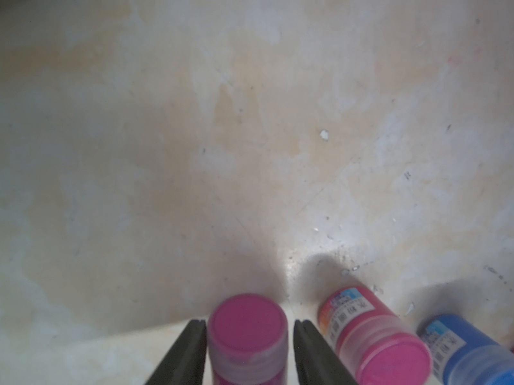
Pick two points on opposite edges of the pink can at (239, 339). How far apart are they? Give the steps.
Physical size ≈ 3.1 cm
Opposite edges: (207, 339), (288, 339)
Apparent size = 288 - 207 = 81 px
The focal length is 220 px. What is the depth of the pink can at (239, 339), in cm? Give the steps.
Distance = focal length * physical size / apparent size = 220 * 3.1 / 81 = 8.4 cm
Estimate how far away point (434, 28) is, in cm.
8.5
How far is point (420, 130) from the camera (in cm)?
9.4
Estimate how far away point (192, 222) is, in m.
0.092
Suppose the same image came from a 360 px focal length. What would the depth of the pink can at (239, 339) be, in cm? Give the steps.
Distance = focal length * physical size / apparent size = 360 * 3.1 / 81 = 13.8 cm
